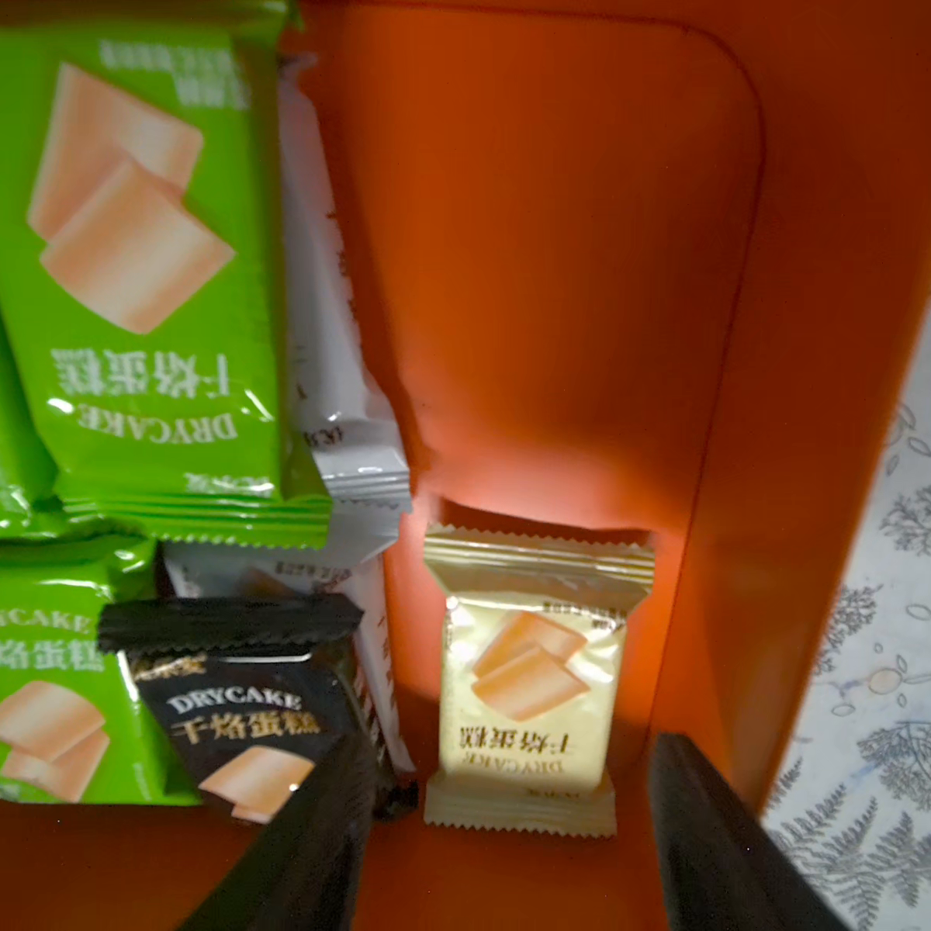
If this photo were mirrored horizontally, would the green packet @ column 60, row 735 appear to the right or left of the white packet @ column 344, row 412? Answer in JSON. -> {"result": "right"}
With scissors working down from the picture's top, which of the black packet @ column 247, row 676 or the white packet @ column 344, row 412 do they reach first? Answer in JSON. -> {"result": "the white packet"}
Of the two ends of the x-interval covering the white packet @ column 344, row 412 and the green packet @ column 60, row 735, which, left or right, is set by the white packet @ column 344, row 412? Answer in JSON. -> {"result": "right"}
